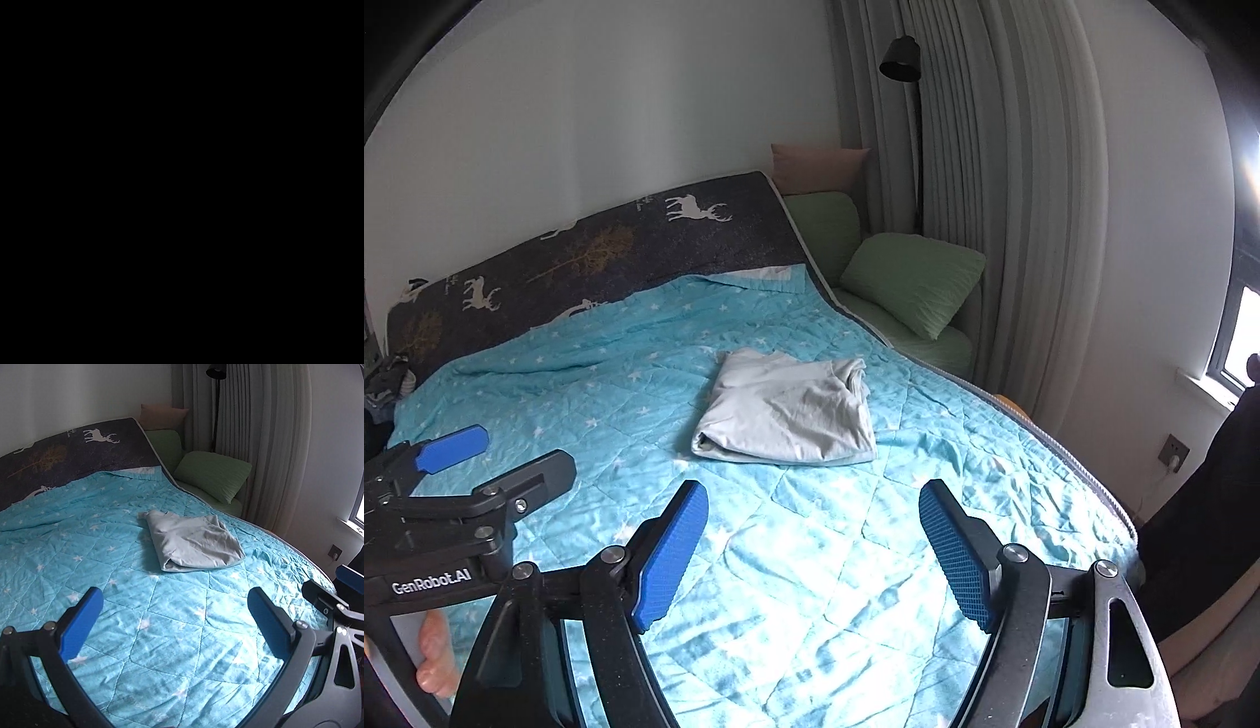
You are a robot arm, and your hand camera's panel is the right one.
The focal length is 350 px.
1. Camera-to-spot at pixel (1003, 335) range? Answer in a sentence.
Seen from the camera, the spot at pixel (1003, 335) lies at a depth of 97.8 cm.
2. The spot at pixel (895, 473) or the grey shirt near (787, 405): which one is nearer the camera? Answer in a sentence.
Weighing the spot at pixel (895, 473) against the grey shirt near (787, 405) for camera distance, the nearer is the spot at pixel (895, 473).
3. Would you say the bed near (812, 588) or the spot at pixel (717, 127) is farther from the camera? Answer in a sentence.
Checking the bed near (812, 588) against the spot at pixel (717, 127), the farther from the camera turns out to be the spot at pixel (717, 127).
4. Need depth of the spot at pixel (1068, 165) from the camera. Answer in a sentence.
The spot at pixel (1068, 165) has a depth from the camera of 54.9 cm.
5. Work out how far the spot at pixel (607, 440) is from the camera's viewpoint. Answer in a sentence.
Seen from the camera, the spot at pixel (607, 440) lies at a depth of 38.7 cm.
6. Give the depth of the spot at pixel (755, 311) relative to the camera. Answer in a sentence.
The distance between the lens and the spot at pixel (755, 311) is 95.0 cm.
